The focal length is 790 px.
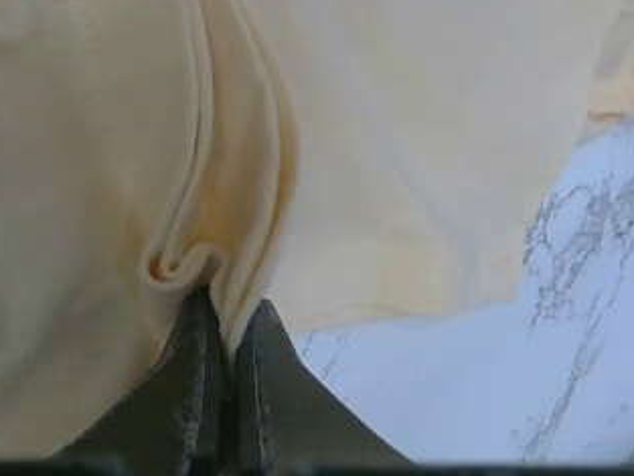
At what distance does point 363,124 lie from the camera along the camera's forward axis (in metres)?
0.232

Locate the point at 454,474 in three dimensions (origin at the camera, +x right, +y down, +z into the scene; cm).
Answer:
(0.6, 1.0, 3.5)

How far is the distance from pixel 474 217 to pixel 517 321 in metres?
0.072

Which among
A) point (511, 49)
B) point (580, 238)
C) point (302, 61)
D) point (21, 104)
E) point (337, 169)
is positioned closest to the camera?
point (21, 104)

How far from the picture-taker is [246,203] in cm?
15.6

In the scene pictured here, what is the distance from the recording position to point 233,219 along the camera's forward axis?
15.5cm

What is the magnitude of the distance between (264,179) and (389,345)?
5.20 inches

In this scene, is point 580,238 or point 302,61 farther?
point 580,238

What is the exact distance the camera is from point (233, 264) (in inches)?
5.80

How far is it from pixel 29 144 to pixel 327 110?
0.090m

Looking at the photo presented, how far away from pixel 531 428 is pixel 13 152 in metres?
0.275

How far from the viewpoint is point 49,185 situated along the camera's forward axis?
163 millimetres

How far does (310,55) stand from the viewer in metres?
0.211

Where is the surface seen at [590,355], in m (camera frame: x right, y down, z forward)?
(0.127, 0.054, 0.384)

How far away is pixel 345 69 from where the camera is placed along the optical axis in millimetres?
221

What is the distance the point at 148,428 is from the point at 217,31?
9.8 cm

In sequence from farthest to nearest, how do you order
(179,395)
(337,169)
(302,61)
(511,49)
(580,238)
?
(580,238)
(511,49)
(337,169)
(302,61)
(179,395)

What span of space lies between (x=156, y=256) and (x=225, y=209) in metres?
0.016

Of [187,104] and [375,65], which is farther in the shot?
[375,65]

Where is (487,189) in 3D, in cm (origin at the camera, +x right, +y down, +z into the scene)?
(5.8, -1.7, 27.7)

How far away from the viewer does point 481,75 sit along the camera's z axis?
258mm

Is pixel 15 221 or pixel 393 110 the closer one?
pixel 15 221

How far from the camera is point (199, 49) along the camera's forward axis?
0.157 m
